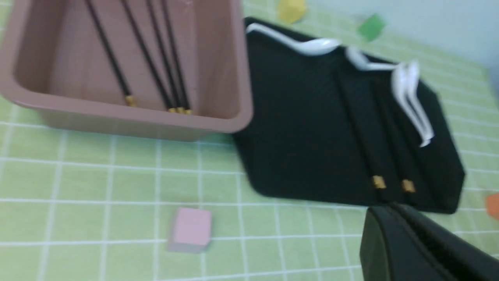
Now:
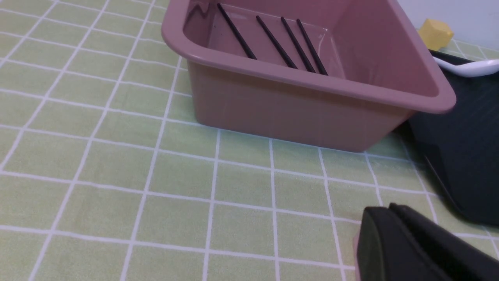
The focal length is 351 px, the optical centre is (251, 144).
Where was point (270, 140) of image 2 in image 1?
[114, 137]
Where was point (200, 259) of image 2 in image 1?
[39, 250]
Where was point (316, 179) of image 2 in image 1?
[150, 170]
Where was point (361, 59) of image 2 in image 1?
[207, 50]
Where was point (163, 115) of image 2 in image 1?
[11, 119]
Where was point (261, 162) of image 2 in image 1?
[102, 160]
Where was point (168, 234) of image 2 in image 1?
[14, 233]
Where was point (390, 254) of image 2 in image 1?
on the gripper
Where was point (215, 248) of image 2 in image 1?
[54, 239]
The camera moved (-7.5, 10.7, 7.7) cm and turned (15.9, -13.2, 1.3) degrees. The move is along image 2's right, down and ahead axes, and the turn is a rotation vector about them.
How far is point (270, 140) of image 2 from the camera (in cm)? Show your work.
In image 1: (114, 137)
Lens distortion: small
Without the rotation = (114, 137) rotated by (-15.9, 13.2, -1.3) degrees = (199, 236)
Shift in y = 236 − 140 = 96 px
Pixels from centre = 236 − 144 = 92 px
Depth = (focal length × move down − pixels from centre × move ahead) / shift = (351 × 10.7 − 92 × 7.7) / 96 = (3755.7 − 708.4) / 96 = 3047.3 / 96 = 31.7 cm
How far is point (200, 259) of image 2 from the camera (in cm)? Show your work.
In image 1: (39, 250)
Lens distortion: small
Without the rotation = (39, 250) rotated by (-15.9, 13.2, -1.3) degrees = (122, 354)
Shift in y = 354 − 259 = 95 px
Pixels from centre = 354 − 144 = 210 px
Depth = (focal length × move down − pixels from centre × move ahead) / shift = (351 × 10.7 − 210 × 7.7) / 95 = (3755.7 − 1617) / 95 = 2138.7 / 95 = 22.5 cm
